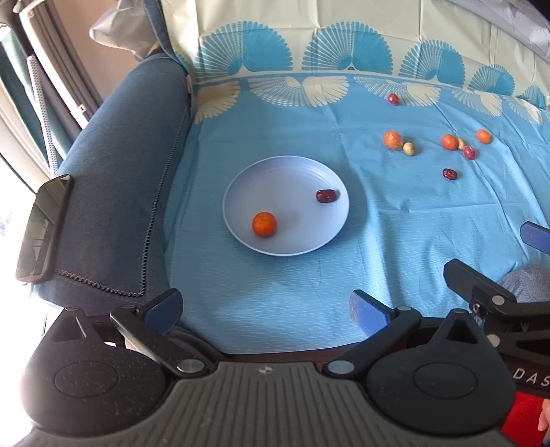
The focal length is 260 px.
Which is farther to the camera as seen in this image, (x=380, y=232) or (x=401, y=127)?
(x=401, y=127)

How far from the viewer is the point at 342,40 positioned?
1.756 ft

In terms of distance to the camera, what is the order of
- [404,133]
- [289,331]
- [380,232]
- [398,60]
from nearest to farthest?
[289,331], [380,232], [404,133], [398,60]

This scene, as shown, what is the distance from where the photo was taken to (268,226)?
1.233 feet

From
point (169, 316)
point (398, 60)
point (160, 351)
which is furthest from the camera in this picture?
point (398, 60)

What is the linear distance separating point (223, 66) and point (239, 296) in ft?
1.92

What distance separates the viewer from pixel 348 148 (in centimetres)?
47.8

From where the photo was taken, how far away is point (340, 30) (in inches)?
20.24

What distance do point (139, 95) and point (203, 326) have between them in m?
0.46

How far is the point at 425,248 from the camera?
34.5 cm

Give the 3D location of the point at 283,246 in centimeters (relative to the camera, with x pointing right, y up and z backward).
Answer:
(2.3, -2.5, -37.5)

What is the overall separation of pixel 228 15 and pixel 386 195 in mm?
581

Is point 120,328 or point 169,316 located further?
point 169,316

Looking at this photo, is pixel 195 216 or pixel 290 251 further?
pixel 195 216

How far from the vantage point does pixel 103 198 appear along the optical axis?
0.30 meters

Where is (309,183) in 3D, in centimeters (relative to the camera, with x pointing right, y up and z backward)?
(7.1, 8.0, -43.0)

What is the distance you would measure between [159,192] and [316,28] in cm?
57.2

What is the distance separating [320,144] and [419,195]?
222 mm

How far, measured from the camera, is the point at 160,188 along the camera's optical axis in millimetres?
424

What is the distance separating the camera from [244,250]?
380 millimetres

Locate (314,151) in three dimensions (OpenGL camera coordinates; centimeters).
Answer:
(9.3, 15.5, -48.5)

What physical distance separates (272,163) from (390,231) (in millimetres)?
235

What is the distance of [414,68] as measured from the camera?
571 mm
